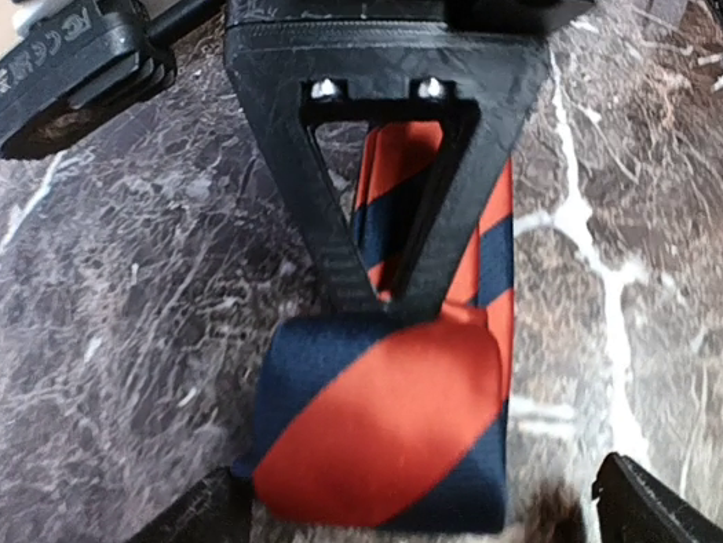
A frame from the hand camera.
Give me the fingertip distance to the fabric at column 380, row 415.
The distance separating the fabric at column 380, row 415 from the fingertips is 3.8 centimeters.
